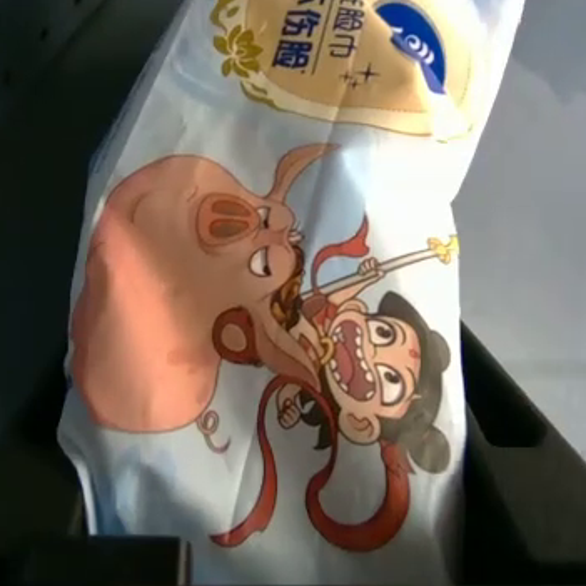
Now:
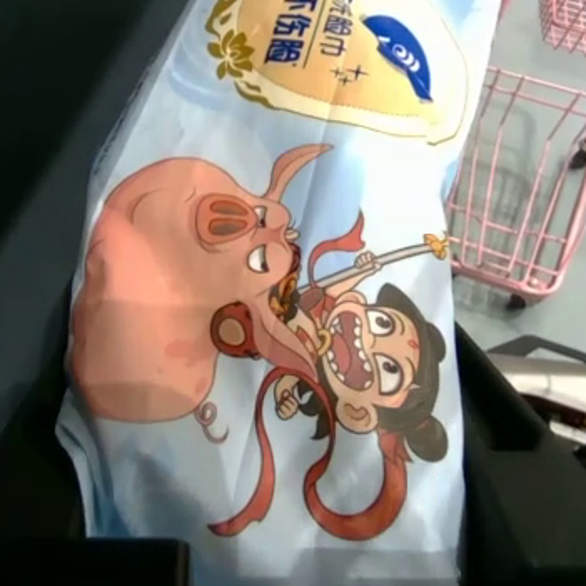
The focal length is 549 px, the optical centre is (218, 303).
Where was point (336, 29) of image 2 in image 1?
moved
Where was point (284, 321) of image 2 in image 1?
moved
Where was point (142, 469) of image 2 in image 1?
moved
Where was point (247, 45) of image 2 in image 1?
moved
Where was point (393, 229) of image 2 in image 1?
moved
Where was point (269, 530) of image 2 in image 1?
moved
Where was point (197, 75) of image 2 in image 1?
moved
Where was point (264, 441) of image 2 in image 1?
moved
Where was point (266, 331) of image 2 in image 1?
moved
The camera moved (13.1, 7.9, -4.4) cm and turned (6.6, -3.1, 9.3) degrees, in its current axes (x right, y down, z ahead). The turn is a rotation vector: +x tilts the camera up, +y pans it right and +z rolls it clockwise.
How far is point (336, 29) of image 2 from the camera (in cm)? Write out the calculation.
Same point in image 1: it moved, so can't triangulate
Depth ≈ 11.4 cm
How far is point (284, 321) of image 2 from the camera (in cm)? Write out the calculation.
Same point in image 1: it moved, so can't triangulate
Depth ≈ 9.2 cm
